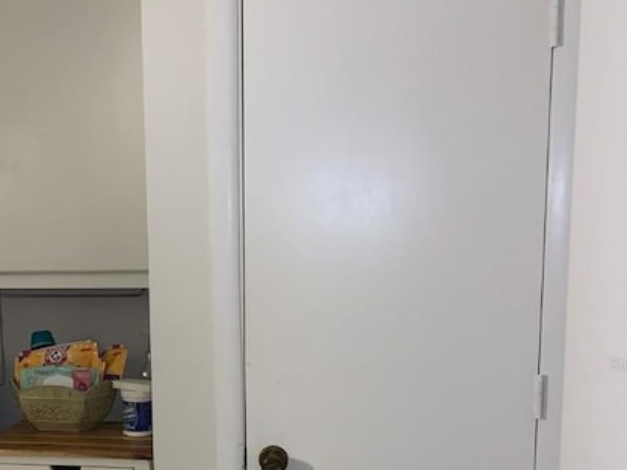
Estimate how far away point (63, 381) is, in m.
2.291
